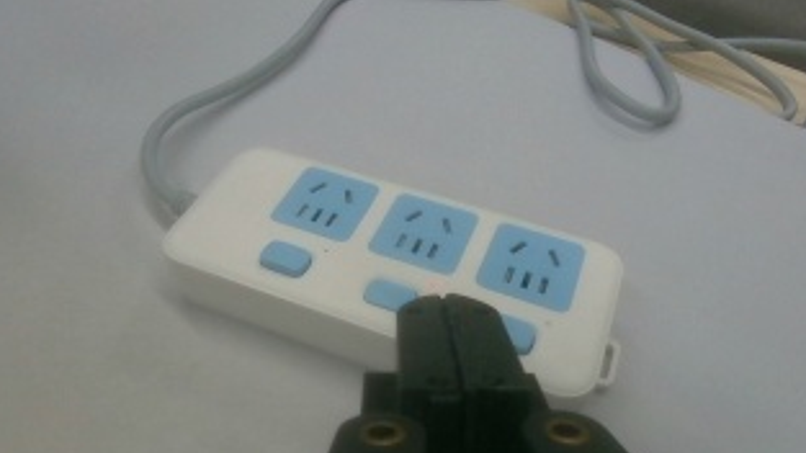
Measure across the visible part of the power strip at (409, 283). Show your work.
True size ≈ 16.7 cm
Edge pixels: (180, 218), (611, 341)
Apparent size = √((611 − 180)² + (341 − 218)²) = 448 px
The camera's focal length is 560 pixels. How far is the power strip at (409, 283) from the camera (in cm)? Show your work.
Depth = focal length × true size / apparent size = 560 × 16.7 / 448 = 20.9 cm
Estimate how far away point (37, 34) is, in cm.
35.6
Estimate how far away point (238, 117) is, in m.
0.307
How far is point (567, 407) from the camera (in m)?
0.187
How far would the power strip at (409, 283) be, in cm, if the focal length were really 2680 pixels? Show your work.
Depth = focal length × true size / apparent size = 2680 × 16.7 / 448 = 99.9 cm
